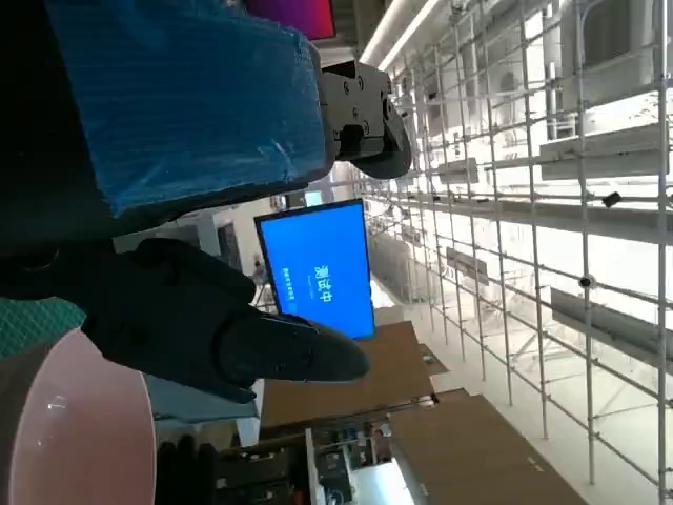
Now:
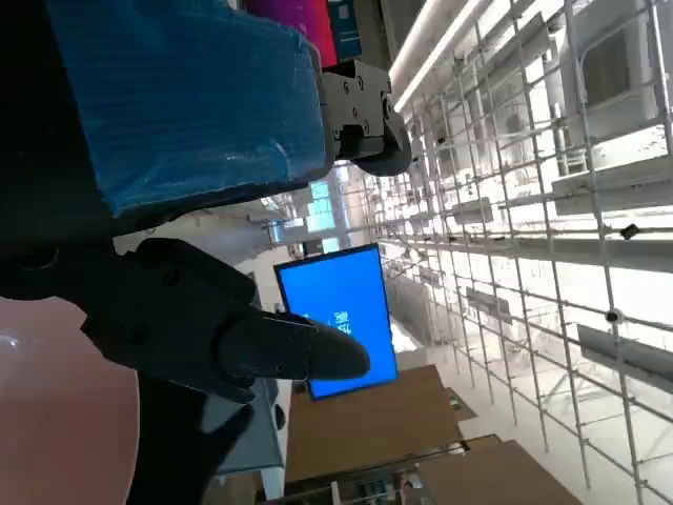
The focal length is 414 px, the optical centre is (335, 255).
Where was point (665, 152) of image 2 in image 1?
[655, 120]
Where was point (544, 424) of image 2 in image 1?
[510, 380]
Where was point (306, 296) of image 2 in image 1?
[288, 249]
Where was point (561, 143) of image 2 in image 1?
[552, 105]
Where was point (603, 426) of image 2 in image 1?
[565, 384]
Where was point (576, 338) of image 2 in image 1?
[549, 301]
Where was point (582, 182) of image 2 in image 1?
[569, 147]
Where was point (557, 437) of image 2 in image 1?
[522, 392]
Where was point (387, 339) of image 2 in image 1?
[367, 295]
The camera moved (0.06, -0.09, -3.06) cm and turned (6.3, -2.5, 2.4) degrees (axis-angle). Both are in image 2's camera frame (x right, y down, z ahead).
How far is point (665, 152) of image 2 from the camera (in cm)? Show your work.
In image 1: (655, 120)
Lens distortion: small
Without the rotation = (655, 120) rotated by (-6.3, 2.5, -2.4) degrees = (669, 152)
Parallax in x = 669 - 665 = 4 px, too small to triangulate
Depth ≈ 230.3 cm
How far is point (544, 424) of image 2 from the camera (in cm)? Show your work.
In image 1: (510, 380)
Lens distortion: small
Without the rotation = (510, 380) rotated by (-6.3, 2.5, -2.4) degrees = (546, 426)
Parallax in x = 546 - 544 = 2 px, too small to triangulate
Depth ≈ 370.0 cm
